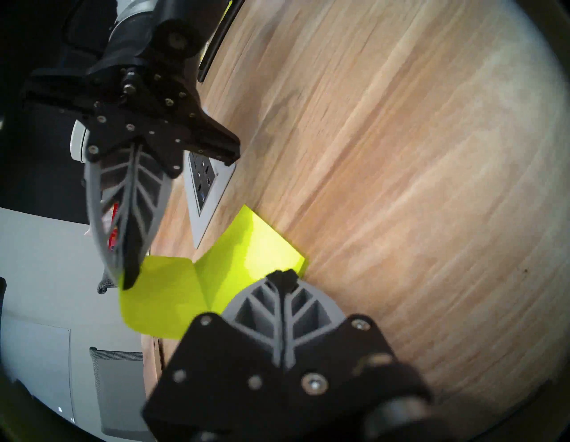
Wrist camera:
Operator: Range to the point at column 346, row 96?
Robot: From where the picture was taken, the point at column 346, row 96 is about 11.5 cm away.
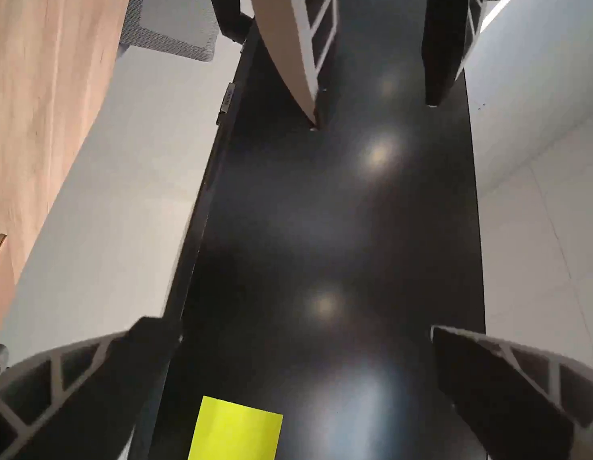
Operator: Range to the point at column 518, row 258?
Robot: From where the picture was taken, the point at column 518, row 258 is about 236.7 cm away.
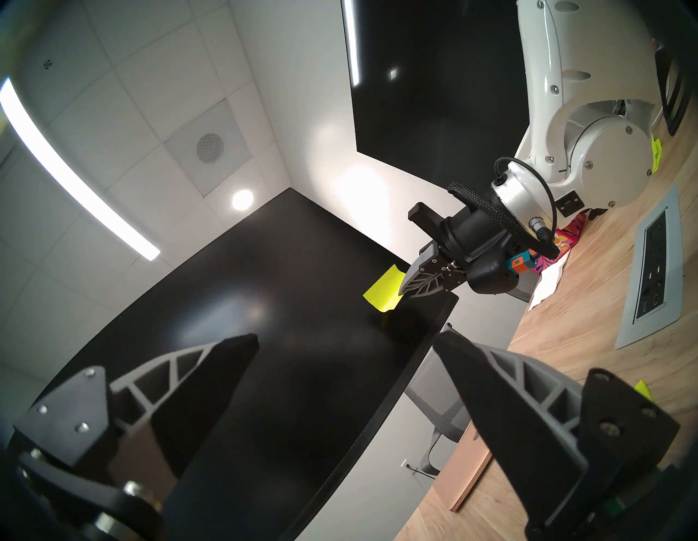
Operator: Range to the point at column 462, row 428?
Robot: From where the picture was taken, the point at column 462, row 428 is about 116.6 cm away.
